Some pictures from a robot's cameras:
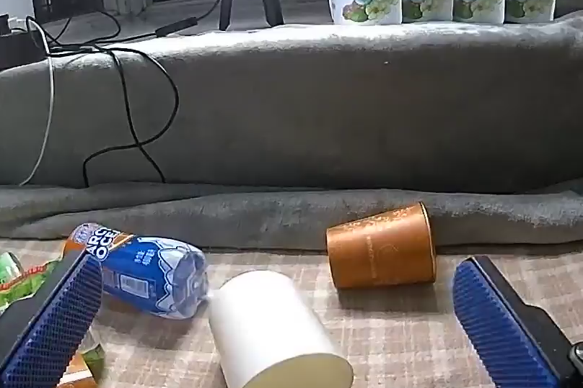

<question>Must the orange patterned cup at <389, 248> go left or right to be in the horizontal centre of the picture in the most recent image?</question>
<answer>left</answer>
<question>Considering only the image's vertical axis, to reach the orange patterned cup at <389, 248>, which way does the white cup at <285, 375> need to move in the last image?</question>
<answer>up</answer>
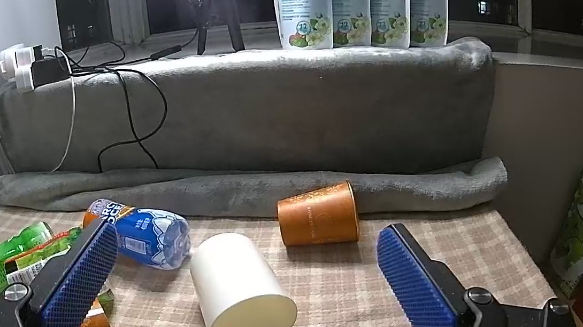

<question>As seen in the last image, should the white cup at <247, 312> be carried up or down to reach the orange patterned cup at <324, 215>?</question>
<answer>up</answer>
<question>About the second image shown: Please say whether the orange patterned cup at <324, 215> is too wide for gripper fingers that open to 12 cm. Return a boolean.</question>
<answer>false</answer>
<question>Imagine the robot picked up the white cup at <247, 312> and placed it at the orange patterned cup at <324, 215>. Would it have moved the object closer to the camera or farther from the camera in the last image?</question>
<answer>farther</answer>
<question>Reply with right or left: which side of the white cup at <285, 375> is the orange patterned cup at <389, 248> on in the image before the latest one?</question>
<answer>right</answer>
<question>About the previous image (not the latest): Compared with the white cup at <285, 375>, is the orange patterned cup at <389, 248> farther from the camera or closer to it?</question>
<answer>farther</answer>
